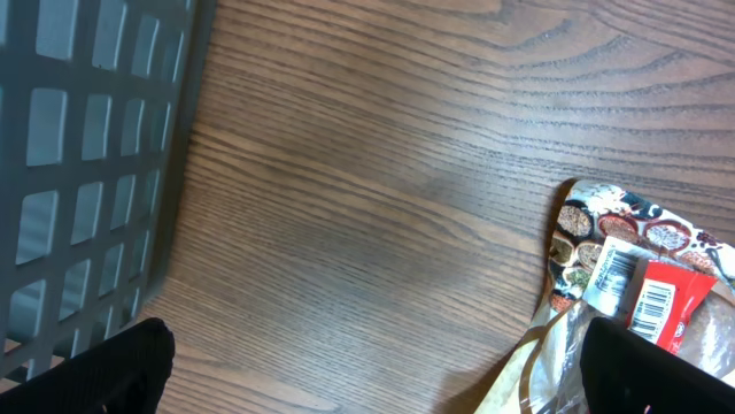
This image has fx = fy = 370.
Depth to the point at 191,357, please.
Approx. 27.7 cm

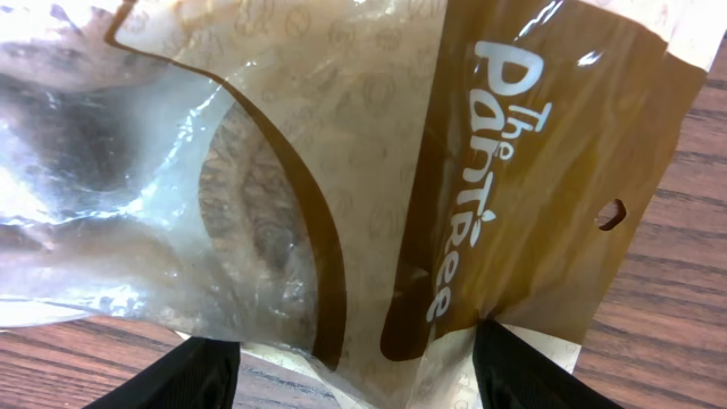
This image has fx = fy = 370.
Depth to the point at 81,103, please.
Approx. 7.8 cm

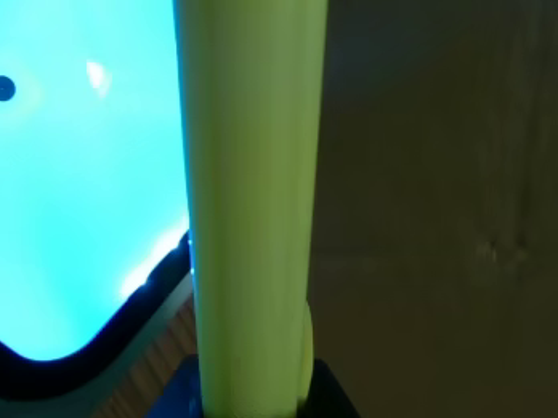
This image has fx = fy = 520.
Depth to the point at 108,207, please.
Approx. 8.6 cm

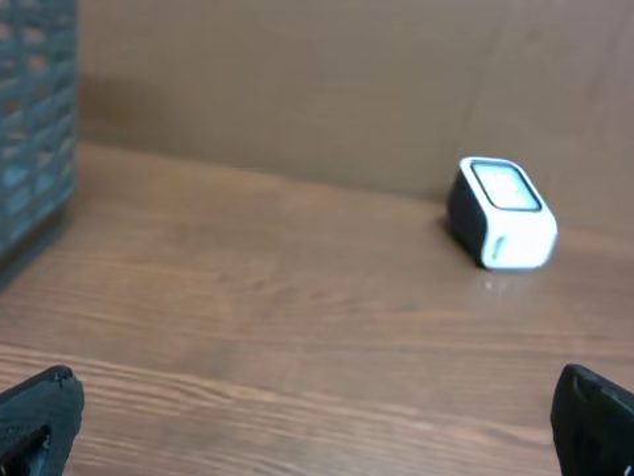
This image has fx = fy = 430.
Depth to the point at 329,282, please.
Approx. 41.5 cm

